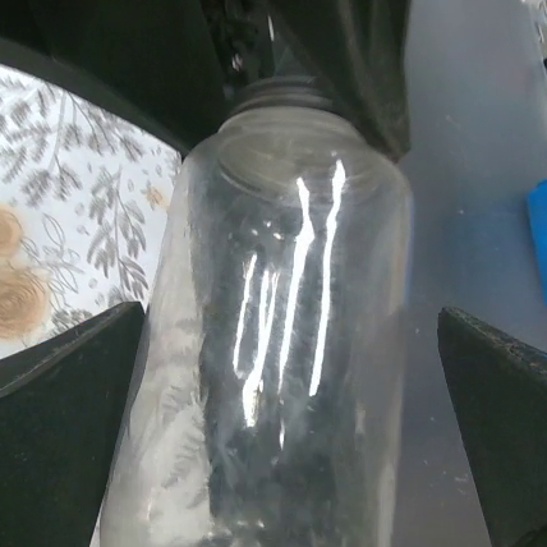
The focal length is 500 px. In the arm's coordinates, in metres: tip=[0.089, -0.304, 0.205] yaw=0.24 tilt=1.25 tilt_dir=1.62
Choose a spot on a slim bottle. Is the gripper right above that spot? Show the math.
Slim bottle: at (257, 453)
Going straight down, the gripper lands at: (289, 317)
Error right in the image: about -0.025 m
Error up in the image: about -0.036 m
Image right, in the arm's axes = (cos(yaw), sin(yaw)) = (cos(0.24), sin(0.24)) = (0.971, 0.238)
Image up, in the arm's axes = (-sin(yaw), cos(yaw)) = (-0.238, 0.971)
Move = error right * image right + error up * image up = -0.025 * (0.971, 0.238) + (-0.036) * (-0.238, 0.971) = (-0.016, -0.041) m
New position = tip + move = (0.089, -0.304) + (-0.016, -0.041) = (0.073, -0.345) m
Length of the move = sqrt((-0.016)^2 + (-0.041)^2) = 0.044 m
Lined up (within 0.02 m)? 0.044 >= 0.02, so no
